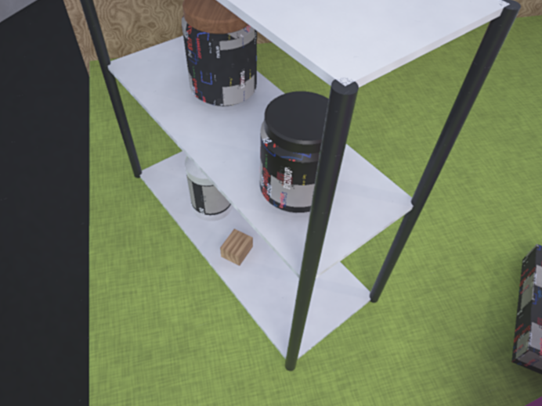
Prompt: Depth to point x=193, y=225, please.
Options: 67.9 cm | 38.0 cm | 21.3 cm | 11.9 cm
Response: 67.9 cm

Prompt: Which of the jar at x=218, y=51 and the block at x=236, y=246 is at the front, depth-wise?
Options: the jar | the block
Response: the jar

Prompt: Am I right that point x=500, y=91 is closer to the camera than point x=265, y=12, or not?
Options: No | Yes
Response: No

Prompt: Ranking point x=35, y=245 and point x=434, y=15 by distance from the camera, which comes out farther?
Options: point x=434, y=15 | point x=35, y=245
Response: point x=35, y=245

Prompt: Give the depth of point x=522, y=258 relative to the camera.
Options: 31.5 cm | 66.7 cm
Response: 66.7 cm

